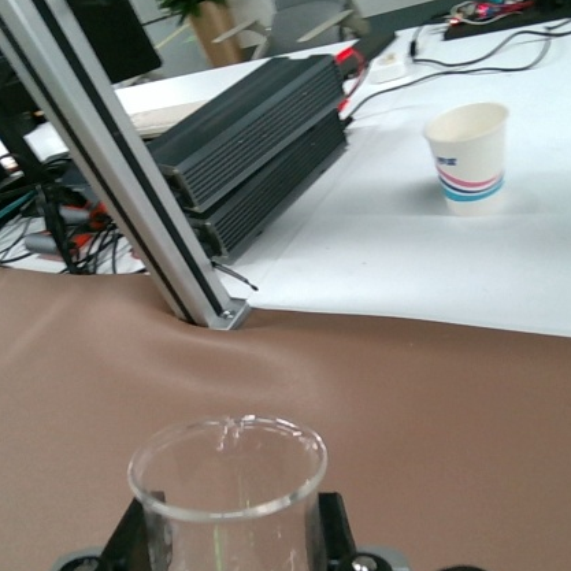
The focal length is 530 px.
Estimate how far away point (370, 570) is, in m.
0.113
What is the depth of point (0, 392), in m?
0.554
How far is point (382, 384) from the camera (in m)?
0.384
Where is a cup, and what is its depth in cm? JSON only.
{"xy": [226, 486], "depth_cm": 16.8}
